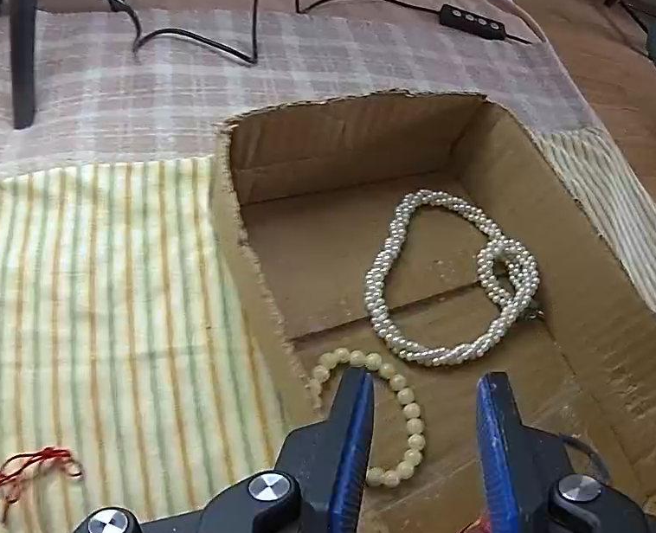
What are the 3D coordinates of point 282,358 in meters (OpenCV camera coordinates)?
(-0.017, 0.033, 0.191)

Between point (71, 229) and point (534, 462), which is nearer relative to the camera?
point (534, 462)

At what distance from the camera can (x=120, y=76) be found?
31.4 centimetres

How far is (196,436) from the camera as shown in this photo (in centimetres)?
21.4

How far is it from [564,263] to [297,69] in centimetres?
22.5

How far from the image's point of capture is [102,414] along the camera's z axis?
0.208 m

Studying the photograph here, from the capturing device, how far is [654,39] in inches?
5.32

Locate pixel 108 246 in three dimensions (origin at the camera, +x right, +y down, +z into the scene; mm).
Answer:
(-109, -9, 249)

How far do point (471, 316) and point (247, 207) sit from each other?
0.132 meters

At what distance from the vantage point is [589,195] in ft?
1.185

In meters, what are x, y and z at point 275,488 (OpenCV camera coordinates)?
(-0.009, 0.035, 0.081)

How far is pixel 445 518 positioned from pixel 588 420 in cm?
10.2

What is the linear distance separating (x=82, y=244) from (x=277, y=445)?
0.134m

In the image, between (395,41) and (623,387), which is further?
(395,41)

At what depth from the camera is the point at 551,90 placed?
437 millimetres

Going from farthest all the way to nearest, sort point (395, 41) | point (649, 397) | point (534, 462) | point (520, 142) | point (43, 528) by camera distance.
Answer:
point (395, 41)
point (520, 142)
point (649, 397)
point (43, 528)
point (534, 462)

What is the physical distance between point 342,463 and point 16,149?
275 mm

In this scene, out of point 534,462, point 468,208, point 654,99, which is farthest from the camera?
point 654,99

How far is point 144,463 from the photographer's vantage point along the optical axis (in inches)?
7.97

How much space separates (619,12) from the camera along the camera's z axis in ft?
5.208

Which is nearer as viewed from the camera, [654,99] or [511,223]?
[511,223]

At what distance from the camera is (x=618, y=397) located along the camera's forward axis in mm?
254

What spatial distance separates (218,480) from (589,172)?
1.131 feet
